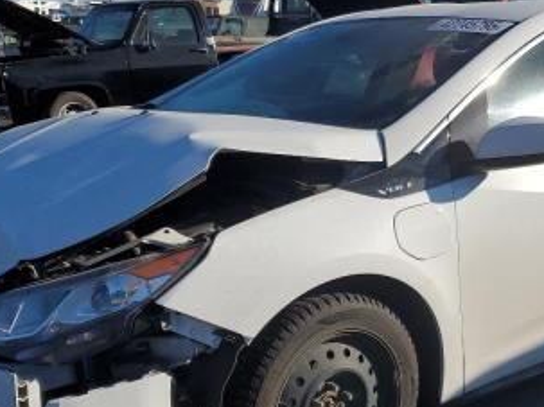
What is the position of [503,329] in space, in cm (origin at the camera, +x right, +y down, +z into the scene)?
(82, 44, 318)

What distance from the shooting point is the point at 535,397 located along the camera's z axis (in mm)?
3811

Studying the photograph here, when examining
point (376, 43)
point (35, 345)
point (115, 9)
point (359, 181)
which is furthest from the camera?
point (115, 9)

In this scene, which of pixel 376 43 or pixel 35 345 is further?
pixel 376 43

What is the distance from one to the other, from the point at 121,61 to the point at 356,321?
8.69 meters

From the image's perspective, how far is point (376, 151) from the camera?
9.77ft

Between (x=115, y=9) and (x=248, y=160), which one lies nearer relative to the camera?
(x=248, y=160)

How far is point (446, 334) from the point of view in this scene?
3.02 m

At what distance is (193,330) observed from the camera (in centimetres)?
254

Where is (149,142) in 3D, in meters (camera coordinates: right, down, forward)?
(-0.39, -0.19, 3.02)

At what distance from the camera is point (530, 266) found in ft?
10.5

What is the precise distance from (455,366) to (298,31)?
6.18 ft

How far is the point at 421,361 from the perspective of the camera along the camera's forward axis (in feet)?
10.1

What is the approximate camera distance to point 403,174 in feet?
9.79

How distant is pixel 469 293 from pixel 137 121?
1348 mm

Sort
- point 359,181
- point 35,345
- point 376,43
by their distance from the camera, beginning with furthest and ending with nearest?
point 376,43 > point 359,181 > point 35,345

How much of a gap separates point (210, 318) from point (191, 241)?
0.81 feet

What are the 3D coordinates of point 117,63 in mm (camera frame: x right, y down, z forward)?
(-1774, -1611, 11009)

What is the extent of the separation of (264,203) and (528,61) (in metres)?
1.18

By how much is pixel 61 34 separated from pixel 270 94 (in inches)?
300

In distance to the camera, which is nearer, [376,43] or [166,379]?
[166,379]

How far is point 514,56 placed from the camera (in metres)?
3.32

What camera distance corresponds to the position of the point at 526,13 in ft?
11.6
